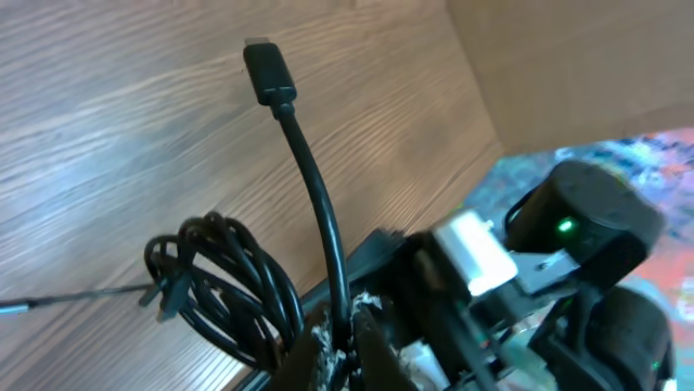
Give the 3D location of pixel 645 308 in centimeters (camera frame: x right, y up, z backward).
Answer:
(20.1, -7.6, -23.5)

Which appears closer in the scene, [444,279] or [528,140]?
[444,279]

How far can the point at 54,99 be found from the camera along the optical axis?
0.357 metres

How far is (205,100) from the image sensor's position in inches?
17.51

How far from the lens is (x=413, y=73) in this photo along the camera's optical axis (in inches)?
26.67

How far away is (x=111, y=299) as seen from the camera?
372mm

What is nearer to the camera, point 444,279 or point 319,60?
point 444,279

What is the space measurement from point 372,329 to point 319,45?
54.9 cm

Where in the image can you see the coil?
[223, 288]

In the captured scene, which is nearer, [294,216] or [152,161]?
[152,161]

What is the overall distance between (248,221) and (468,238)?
0.349 metres

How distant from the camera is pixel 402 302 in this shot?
254 mm

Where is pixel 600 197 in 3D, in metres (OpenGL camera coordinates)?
(0.151, -0.001, -0.209)

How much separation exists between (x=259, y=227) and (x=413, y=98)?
388mm

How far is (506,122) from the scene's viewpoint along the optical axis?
0.807 meters

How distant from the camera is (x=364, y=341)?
0.231 feet

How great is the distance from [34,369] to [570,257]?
47.2 cm

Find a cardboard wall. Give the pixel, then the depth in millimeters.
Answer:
(564,65), 669 millimeters

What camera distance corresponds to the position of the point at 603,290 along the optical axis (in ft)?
0.732
